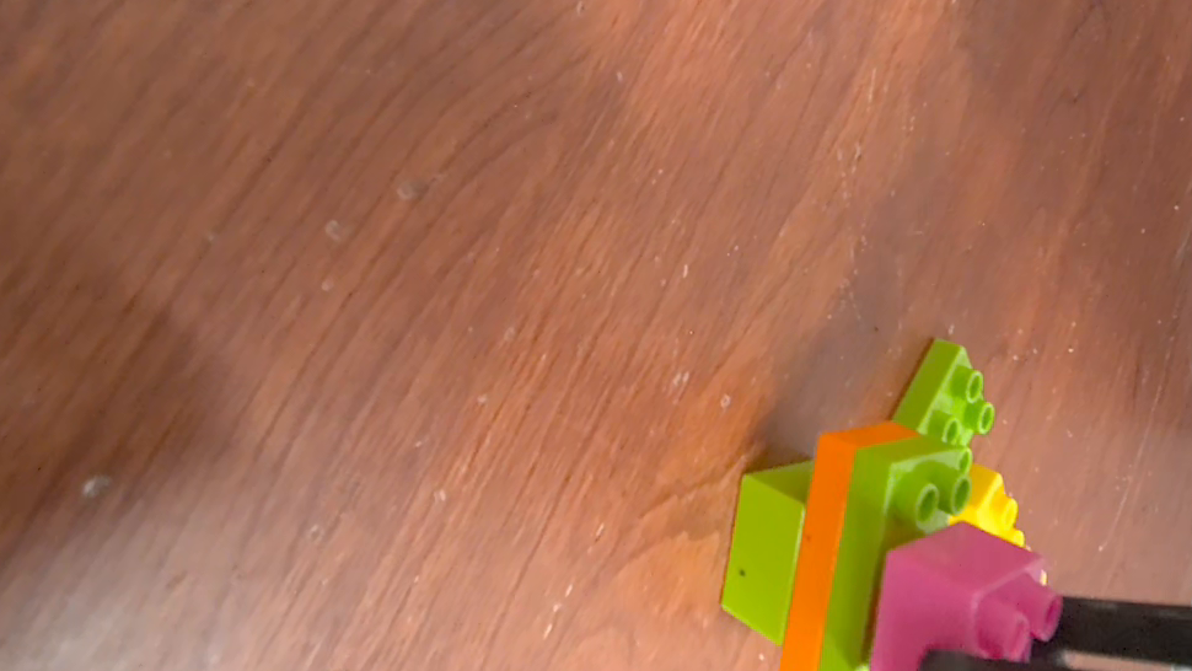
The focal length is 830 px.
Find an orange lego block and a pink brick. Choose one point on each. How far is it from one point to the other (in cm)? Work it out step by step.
Orange lego block: at (831, 465), depth ≈ 18.3 cm
Pink brick: at (962, 597), depth ≈ 16.6 cm
Difference in the image plane ≈ 3.0 cm
Depth difference = 18.3 - 16.6 = 1.7 cm
Distance = √(difference in the image plane² + depth difference²) = √(3.0² + 1.7²) = 3.4 cm
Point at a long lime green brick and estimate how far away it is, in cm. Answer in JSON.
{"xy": [945, 408], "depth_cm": 24.6}
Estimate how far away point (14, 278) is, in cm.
9.8
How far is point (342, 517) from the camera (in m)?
0.130
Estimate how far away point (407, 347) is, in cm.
13.4
